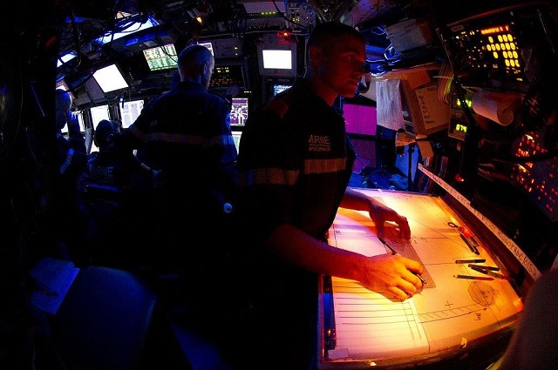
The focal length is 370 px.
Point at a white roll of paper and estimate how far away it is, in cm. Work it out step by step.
Location: (497, 105)
Opposite edges: (472, 101), (518, 109)
Apparent span = √((518 - 472)² + (109 - 101)²) = 47 px
Actual span ≈ 20.2 cm
Depth = focal length × actual span / apparent span = 370 × 20.2 / 47 = 159.0 cm
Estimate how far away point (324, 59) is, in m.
2.044
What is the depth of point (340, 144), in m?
2.094
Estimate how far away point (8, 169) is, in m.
2.377
